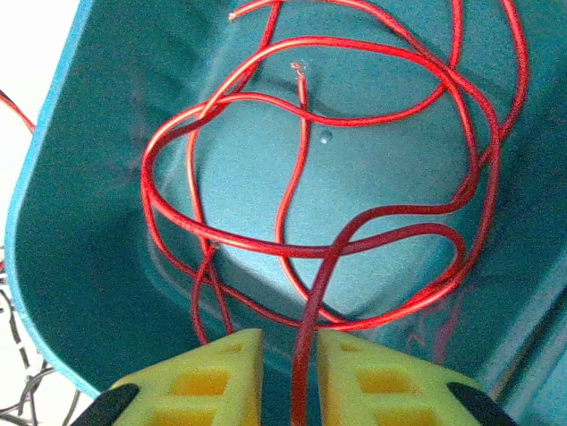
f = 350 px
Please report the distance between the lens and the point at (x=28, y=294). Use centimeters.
13.0 cm.
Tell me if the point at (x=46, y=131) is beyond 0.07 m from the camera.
Yep.
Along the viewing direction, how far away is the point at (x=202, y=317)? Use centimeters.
17.5 cm.
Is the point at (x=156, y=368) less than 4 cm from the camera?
Nope.
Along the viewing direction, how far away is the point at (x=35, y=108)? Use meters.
0.204 m.
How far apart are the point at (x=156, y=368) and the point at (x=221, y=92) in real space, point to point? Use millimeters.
122 mm.
